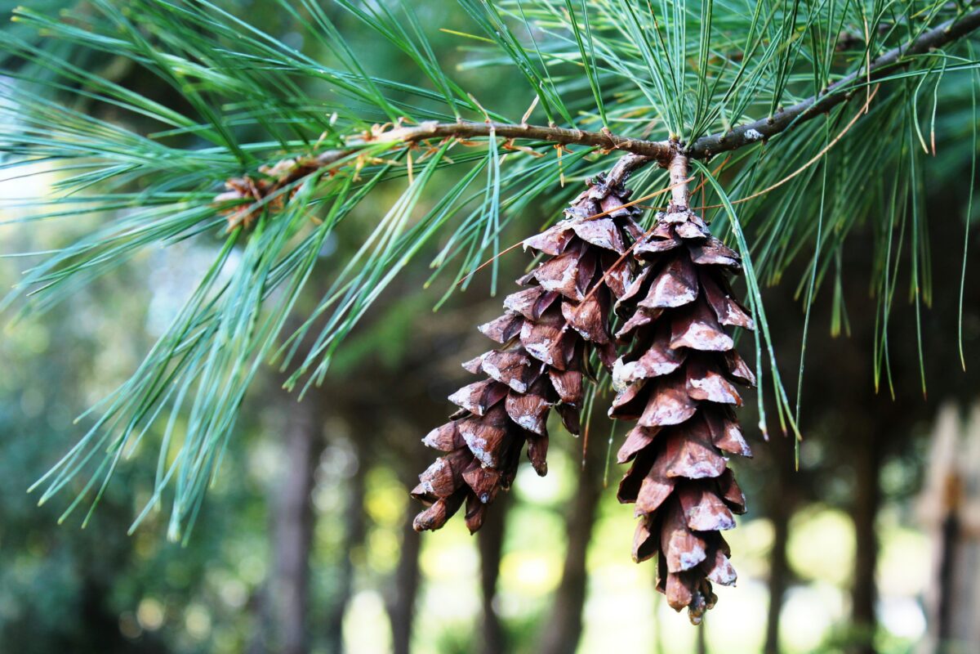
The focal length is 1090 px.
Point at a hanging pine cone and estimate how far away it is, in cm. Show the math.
Location: (680, 405)
Edge pixels: (680, 173), (692, 620)
Size in the image = √((692 - 680)² + (620 - 173)²) = 447 px
Physical size ≈ 14.0 cm
Distance = focal length · physical size / size in the image = 1090 · 14.0 / 447 = 34.1 cm
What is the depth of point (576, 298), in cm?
36.4
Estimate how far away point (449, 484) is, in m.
0.355
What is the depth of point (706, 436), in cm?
33.8
